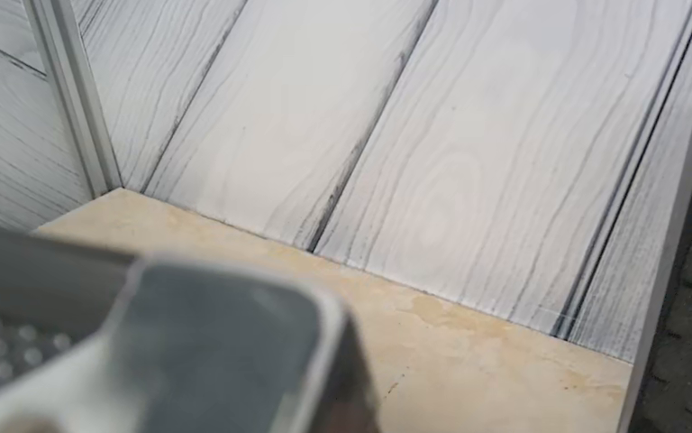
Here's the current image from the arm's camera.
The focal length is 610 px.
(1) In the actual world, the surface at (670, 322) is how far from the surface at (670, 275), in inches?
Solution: 0.9
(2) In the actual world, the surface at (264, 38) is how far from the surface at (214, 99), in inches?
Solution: 2.7
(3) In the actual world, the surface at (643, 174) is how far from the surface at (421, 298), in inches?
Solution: 6.3
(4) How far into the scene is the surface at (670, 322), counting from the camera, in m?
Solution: 0.235
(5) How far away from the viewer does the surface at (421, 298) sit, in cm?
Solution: 43.7
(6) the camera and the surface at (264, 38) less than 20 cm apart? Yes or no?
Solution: No
